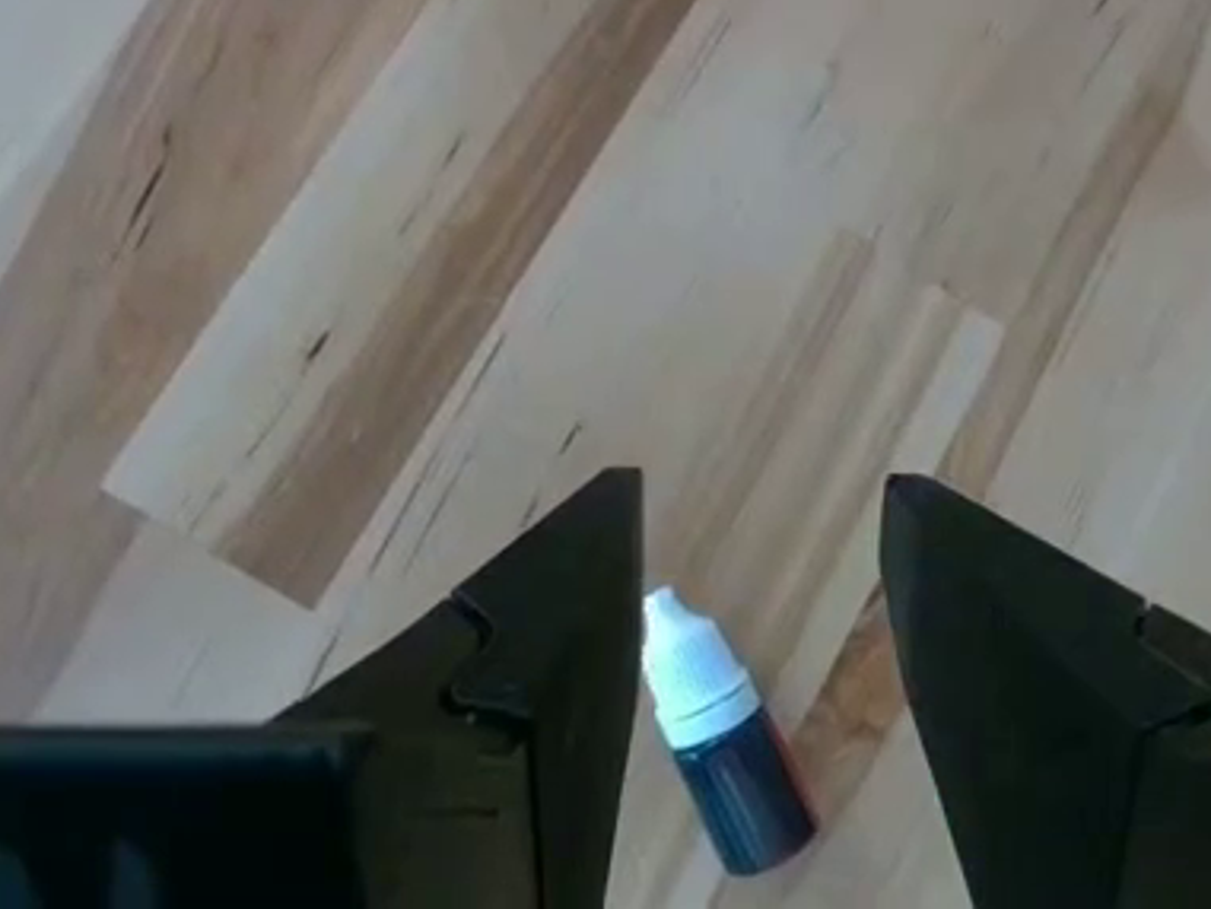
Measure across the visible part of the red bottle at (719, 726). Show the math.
Physical span ≈ 1.8 cm
Endpoints: (667, 750), (763, 707)
Apparent span = √((763 - 667)² + (750 - 707)²) = 105 px
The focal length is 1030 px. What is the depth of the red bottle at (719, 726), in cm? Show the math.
Depth = focal length · physical span / apparent span = 1030 · 1.8 / 105 = 17.7 cm
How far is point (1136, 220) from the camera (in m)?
0.216
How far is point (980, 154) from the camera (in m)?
0.214
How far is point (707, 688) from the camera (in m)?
0.176
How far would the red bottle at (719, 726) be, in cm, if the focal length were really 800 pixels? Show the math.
Depth = focal length · physical span / apparent span = 800 · 1.8 / 105 = 13.7 cm
